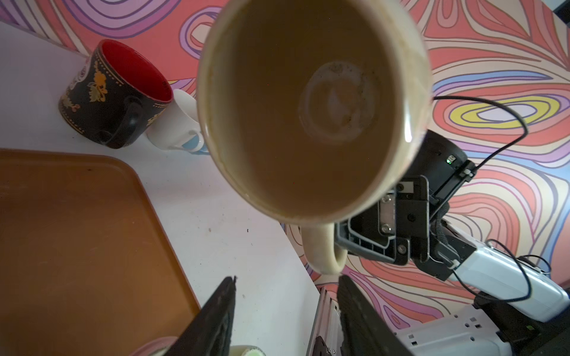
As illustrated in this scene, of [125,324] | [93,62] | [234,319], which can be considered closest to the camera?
[125,324]

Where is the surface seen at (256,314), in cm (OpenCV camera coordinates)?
(-5.9, 24.7, 38.0)

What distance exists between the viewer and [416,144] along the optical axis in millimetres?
63

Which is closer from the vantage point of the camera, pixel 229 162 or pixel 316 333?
pixel 229 162

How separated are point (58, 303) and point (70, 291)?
0.040ft

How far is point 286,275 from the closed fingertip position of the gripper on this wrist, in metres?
0.496

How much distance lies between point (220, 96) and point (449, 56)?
77.9 centimetres

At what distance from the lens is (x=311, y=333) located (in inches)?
19.45

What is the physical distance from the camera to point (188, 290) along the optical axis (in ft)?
0.945

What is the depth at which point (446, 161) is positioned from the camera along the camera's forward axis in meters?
0.206

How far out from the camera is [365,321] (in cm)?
6.5

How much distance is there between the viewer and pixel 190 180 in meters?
0.434

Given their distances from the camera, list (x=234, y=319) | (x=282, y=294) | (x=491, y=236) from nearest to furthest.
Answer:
(x=234, y=319), (x=282, y=294), (x=491, y=236)

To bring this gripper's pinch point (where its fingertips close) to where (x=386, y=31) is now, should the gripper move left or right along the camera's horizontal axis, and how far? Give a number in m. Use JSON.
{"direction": "right", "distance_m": 0.027}

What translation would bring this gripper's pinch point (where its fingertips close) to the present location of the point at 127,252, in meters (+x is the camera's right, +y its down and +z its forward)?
(-0.203, 0.042, 0.160)

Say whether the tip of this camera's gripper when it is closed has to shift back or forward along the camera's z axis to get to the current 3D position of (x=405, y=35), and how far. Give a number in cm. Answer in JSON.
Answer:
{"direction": "back", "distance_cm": 4.1}

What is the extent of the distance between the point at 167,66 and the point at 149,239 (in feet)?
1.478

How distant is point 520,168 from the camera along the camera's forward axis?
1.785ft

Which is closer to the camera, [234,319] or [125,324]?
[125,324]

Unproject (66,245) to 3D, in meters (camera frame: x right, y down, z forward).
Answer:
(-0.234, 0.069, 0.211)

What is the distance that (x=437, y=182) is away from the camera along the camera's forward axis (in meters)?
0.214

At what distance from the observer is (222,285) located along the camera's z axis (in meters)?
0.085

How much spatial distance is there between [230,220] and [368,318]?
43.9cm

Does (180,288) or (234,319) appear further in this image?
(234,319)

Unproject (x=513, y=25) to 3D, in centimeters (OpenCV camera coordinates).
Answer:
(62.0, -38.6, 54.4)

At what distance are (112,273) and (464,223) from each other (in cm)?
80.6

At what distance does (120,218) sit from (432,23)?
889 mm
